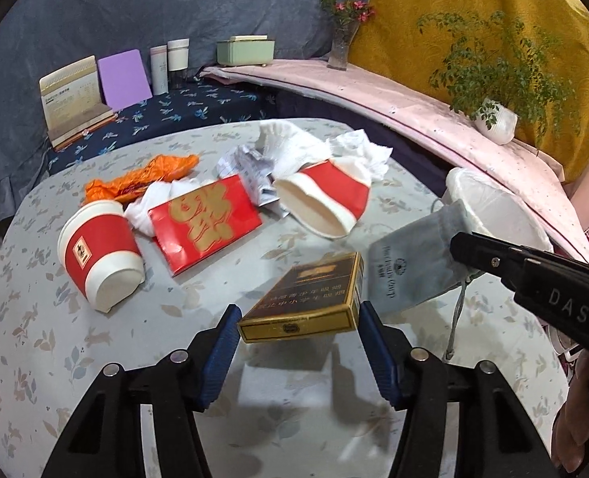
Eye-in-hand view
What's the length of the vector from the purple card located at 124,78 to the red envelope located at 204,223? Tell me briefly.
Straight line: 0.798 metres.
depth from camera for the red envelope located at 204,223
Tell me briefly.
Around 0.187 metres.
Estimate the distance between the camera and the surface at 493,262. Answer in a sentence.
It's roughly 0.100 metres from the lens.
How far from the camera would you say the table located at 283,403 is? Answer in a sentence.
I'd estimate 0.130 metres.
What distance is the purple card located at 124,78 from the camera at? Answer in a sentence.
I'd say 0.539 metres.
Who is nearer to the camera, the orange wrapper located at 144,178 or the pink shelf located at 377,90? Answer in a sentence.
I'd say the orange wrapper.
